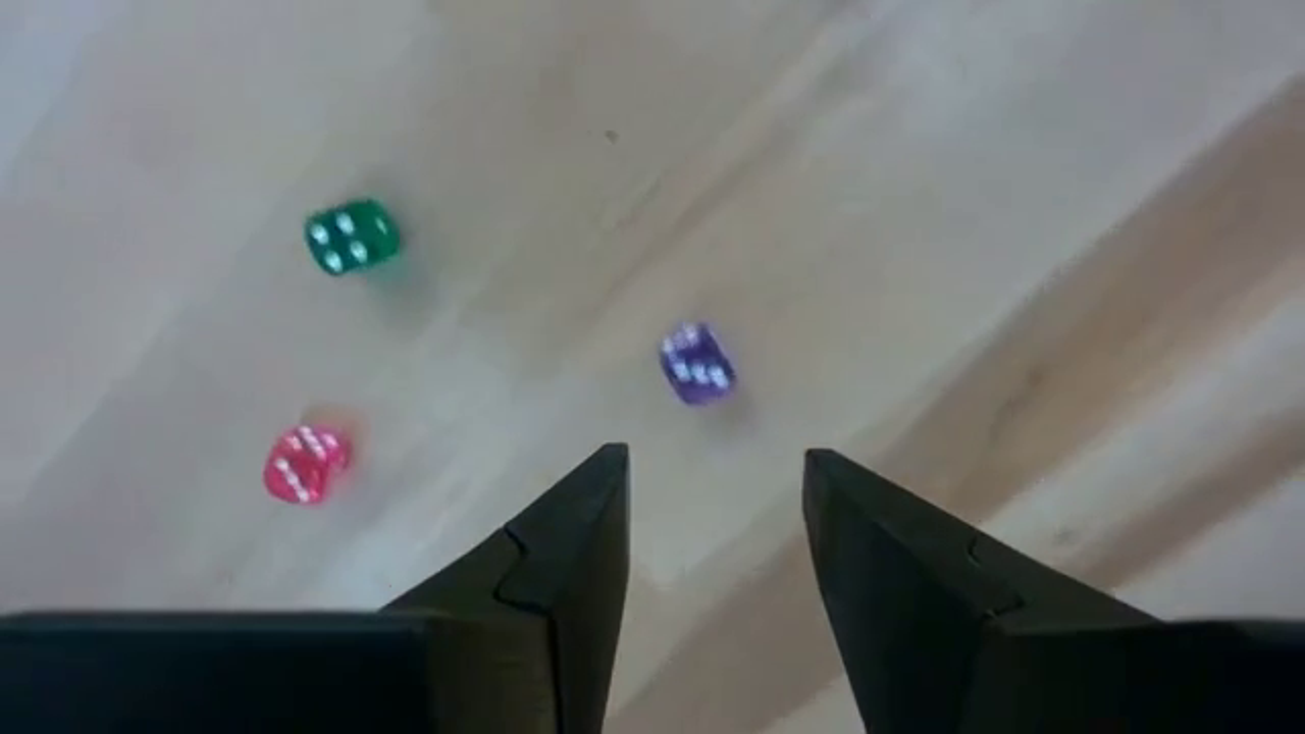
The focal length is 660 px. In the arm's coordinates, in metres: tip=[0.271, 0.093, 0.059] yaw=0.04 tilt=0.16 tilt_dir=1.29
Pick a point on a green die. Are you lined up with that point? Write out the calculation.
Green die: at (351, 233)
Going straight down, the gripper lands at: (687, 407)
Gap right in the image ~ -0.071 m
Gap up in the image ~ 0.043 m
Image right, in the arm's axes = (cos(yaw), sin(yaw)) = (cos(0.04), sin(0.04)) = (0.999, 0.040)
Image up, in the arm's axes = (-sin(yaw), cos(yaw)) = (-0.040, 0.999)
Move = gap right * image right + gap up * image up = -0.071 * (0.999, 0.040) + 0.043 * (-0.040, 0.999) = (-0.073, 0.040) m
Target = tip + move = (0.271, 0.093) + (-0.073, 0.040) = (0.198, 0.133) m
Length of the move = sqrt((-0.073)**2 + 0.040**2) = 0.083 m
Lined up (within 0.02 m)? 0.083 >= 0.02, so no
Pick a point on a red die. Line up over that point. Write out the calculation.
Red die: at (310, 455)
Going straight down, the gripper lands at: (687, 407)
Gap right in the image ~ -0.090 m
Gap up in the image ~ -0.008 m
Image right, in the arm's axes = (cos(yaw), sin(yaw)) = (cos(0.04), sin(0.04)) = (0.999, 0.040)
Image up, in the arm's axes = (-sin(yaw), cos(yaw)) = (-0.040, 0.999)
Move = gap right * image right + gap up * image up = -0.090 * (0.999, 0.040) + (-0.008) * (-0.040, 0.999) = (-0.090, -0.012) m
Target = tip + move = (0.271, 0.093) + (-0.090, -0.012) = (0.181, 0.081) m
Length of the move = sqrt((-0.090)**2 + (-0.012)**2) = 0.091 m
Lined up already (within 0.02 m)? 0.091 >= 0.02, so no
